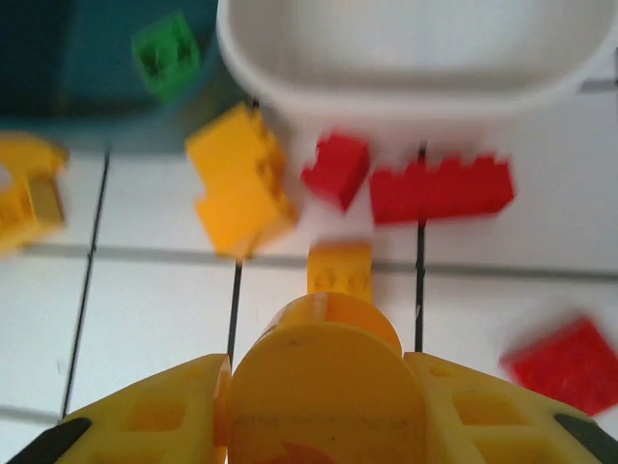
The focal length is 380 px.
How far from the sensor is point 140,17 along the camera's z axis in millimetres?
263

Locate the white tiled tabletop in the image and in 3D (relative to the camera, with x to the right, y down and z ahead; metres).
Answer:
(154, 319), at (-0.090, 0.049, 0.222)

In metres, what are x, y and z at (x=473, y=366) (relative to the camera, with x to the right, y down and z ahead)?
(0.080, 0.064, 0.185)

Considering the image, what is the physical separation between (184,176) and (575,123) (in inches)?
8.65

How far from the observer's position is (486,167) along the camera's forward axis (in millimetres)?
170

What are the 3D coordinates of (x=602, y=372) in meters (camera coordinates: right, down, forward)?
(0.123, 0.057, 0.159)

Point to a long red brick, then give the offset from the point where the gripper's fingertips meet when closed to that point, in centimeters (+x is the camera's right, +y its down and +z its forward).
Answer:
(440, 189), offset (5.8, -5.6, 8.1)

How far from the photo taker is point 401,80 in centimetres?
21.6

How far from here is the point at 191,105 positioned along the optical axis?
0.18 meters

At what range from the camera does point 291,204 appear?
0.20 m

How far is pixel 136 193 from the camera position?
24.0 cm

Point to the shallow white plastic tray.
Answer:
[414,97]

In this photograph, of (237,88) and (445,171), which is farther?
(237,88)

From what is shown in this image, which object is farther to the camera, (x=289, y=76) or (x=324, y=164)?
(x=289, y=76)

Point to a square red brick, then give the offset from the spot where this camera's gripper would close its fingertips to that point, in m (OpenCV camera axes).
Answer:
(336, 170), offset (0.011, -0.066, 0.092)

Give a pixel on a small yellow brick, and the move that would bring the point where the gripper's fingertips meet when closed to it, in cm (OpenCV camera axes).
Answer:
(340, 269), offset (1.3, -1.8, 9.4)

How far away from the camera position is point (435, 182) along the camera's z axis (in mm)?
175

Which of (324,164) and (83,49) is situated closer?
(324,164)

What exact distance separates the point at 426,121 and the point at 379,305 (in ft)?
0.31

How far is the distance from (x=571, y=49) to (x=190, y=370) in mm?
196

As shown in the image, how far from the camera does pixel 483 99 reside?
0.466ft

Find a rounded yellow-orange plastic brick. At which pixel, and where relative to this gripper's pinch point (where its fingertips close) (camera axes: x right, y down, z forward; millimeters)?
(328, 396), offset (2, -5, -24)
